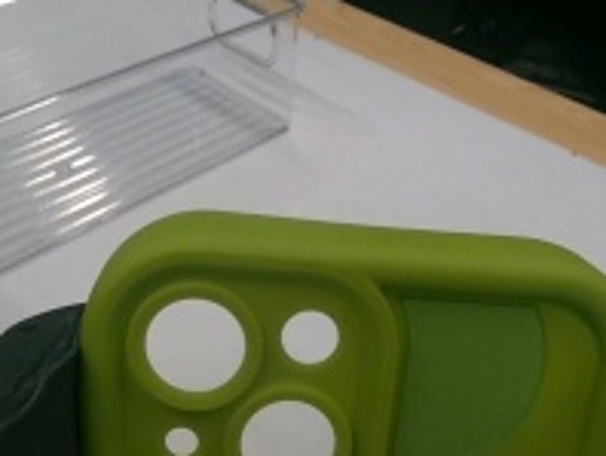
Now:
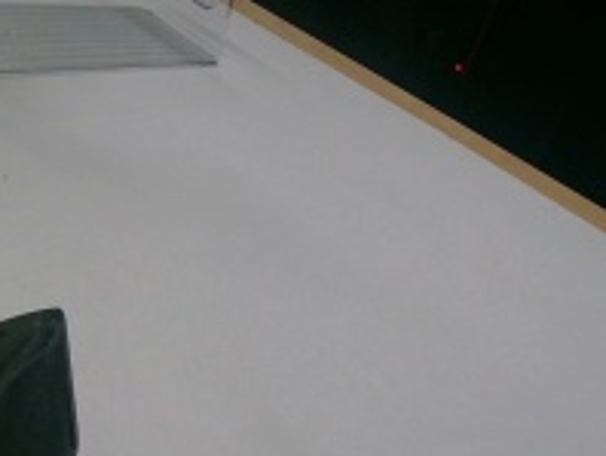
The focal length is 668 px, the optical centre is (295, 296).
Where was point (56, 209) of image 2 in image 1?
hidden
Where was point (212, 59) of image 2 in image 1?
[284, 123]
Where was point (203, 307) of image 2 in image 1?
out of view
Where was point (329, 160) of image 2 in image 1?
hidden
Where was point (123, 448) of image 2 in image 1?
out of view
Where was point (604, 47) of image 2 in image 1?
out of view
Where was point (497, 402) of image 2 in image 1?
out of view
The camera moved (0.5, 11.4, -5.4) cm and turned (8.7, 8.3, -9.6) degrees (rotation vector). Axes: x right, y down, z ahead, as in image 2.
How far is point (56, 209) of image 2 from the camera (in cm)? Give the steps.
Same point in image 1: hidden, so can't triangulate
Estimated depth ~ 27.4 cm
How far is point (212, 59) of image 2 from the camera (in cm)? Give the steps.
Same point in image 1: (284, 123)
Lens distortion: small
With the camera's turn undone = (284, 123) rotated by (-8.7, -8.3, 9.6) degrees = (209, 219)
Shift in y = 219 - 59 = 160 px
Pixels from centre = 219 - 296 = -77 px
Depth = (focal length * move down - pixels from centre * move ahead) / shift = (668 * 11.4 - (-77) * (-5.4)) / 160 = (7615.2 - 415.8) / 160 = 7199.4 / 160 = 45.0 cm
